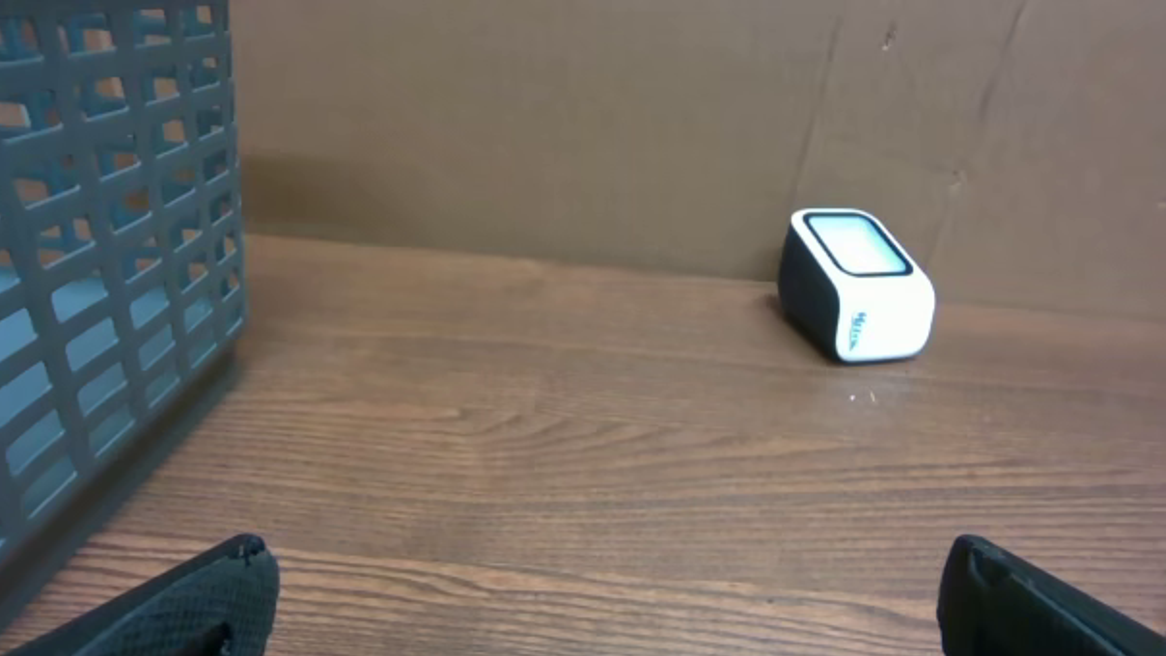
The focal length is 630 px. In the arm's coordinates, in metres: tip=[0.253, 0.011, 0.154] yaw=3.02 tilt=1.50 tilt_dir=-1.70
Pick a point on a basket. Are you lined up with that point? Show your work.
Basket: pixel (109, 166)
Going straight down, the gripper lands: below the image
Gap right in the image ≈ -0.206 m
Gap up in the image ≈ 0.199 m
Image right, in the arm's axes = (cos(yaw), sin(yaw)) = (cos(3.02), sin(3.02)) = (-0.993, 0.121)
Image up, in the arm's axes = (-sin(yaw), cos(yaw)) = (-0.121, -0.993)
Move = gap right · image right + gap up · image up = -0.206 · (-0.993, 0.121) + 0.199 · (-0.121, -0.993) = (0.180, -0.223) m
Goal = tip + move = (0.253, 0.011) + (0.180, -0.223) = (0.433, -0.212) m
Distance to move = √(0.180² + (-0.223)²) = 0.287 m
Lined up (within 0.02 m)? 0.287 ≥ 0.02, so no
